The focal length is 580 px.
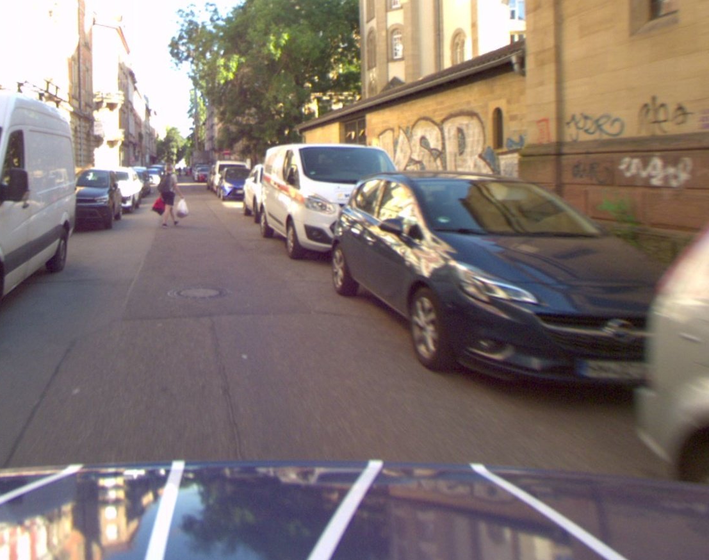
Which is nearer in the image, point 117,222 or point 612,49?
point 612,49

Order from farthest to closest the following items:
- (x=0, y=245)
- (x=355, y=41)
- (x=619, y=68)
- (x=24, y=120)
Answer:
(x=355, y=41)
(x=619, y=68)
(x=24, y=120)
(x=0, y=245)

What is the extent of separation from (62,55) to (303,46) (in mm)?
11983

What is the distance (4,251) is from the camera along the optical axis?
523cm

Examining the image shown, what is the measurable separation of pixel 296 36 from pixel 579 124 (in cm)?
2070

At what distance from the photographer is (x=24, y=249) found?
595 centimetres

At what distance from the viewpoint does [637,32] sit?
906 centimetres

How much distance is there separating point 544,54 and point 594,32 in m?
1.03

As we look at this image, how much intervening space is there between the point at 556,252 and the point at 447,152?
36.0 feet

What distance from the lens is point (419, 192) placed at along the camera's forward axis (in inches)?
226

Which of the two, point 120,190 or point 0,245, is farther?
point 120,190

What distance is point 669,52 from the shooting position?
28.2 feet

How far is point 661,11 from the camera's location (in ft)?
29.5

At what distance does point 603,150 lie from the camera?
9922 mm

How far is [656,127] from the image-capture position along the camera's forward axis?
9119 mm

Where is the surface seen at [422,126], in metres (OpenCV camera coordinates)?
(1.70, -4.18, 16.70)

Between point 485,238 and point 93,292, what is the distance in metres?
4.83

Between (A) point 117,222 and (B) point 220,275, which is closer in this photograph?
(B) point 220,275

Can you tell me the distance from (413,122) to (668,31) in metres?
9.05

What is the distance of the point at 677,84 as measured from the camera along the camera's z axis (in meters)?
8.57

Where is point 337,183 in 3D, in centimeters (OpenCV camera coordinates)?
(-31, -152, 952)

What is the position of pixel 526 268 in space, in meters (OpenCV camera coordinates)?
(1.11, -0.12, 4.64)

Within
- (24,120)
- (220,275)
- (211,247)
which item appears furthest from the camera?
(211,247)
